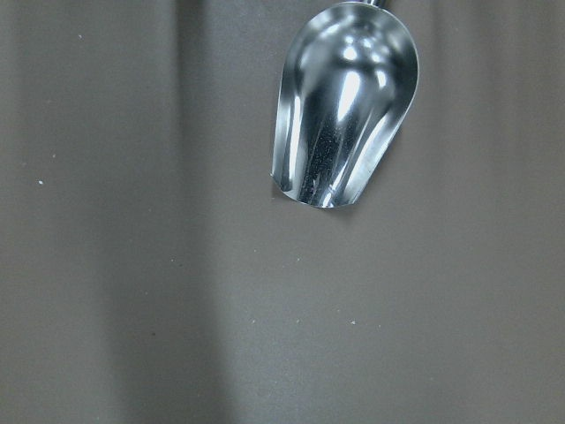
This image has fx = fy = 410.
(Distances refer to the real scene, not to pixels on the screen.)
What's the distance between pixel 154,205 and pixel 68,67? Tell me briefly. Between pixel 154,205 and pixel 68,67, the distance is 126 millimeters.
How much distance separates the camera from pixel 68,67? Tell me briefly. The camera sees pixel 68,67 at a depth of 320 millimeters.
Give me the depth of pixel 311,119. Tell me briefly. In camera coordinates, pixel 311,119 has a depth of 305 millimeters.
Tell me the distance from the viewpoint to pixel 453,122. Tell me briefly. The camera is separated from pixel 453,122 by 336 millimeters.
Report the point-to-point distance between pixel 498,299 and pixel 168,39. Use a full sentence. A straight line from pixel 498,299 to pixel 168,39 would be 344 millimeters long.
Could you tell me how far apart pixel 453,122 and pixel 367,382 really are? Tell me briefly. distance from pixel 453,122 to pixel 367,382 is roughly 226 millimeters
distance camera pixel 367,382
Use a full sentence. Relative to the camera, pixel 367,382 sits at a depth of 340 millimeters.
